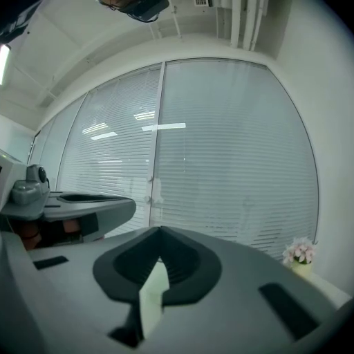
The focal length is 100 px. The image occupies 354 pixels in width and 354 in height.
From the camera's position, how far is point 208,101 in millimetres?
572

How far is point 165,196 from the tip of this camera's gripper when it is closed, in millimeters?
405

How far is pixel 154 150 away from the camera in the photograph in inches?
21.76

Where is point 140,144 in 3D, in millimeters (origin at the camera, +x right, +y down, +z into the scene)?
(-217, -194, 578)

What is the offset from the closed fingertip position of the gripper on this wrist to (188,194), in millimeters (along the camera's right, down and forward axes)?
(79, 31, 389)

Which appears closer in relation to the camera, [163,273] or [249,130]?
[163,273]

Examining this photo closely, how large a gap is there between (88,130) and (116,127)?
13.84 inches

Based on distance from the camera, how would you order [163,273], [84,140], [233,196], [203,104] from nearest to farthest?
[163,273] → [233,196] → [203,104] → [84,140]

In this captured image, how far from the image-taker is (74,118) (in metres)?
0.790

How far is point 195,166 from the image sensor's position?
51.3 centimetres

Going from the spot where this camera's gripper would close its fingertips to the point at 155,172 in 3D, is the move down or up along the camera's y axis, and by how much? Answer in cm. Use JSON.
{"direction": "up", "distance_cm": 7.2}

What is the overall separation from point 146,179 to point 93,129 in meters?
0.712

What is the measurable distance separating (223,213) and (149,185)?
382 mm

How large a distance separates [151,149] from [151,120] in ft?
0.697

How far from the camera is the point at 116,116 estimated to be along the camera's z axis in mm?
659

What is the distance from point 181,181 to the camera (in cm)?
51.0

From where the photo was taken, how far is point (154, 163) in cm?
54.0

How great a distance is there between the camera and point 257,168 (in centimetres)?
46.6

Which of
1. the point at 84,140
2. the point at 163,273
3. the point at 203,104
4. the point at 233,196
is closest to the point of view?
the point at 163,273

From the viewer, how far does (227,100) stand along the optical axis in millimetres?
555

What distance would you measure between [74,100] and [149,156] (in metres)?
1.798

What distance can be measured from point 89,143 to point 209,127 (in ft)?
2.969

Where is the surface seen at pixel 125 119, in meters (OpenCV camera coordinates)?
(-0.361, -0.418, 0.637)

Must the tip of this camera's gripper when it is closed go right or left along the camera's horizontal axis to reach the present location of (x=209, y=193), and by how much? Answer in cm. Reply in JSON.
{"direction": "right", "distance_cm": 17.7}

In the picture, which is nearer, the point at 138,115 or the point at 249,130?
the point at 249,130

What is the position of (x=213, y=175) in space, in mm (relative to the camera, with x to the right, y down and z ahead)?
(176, -5, 492)

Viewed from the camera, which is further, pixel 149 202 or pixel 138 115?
pixel 138 115
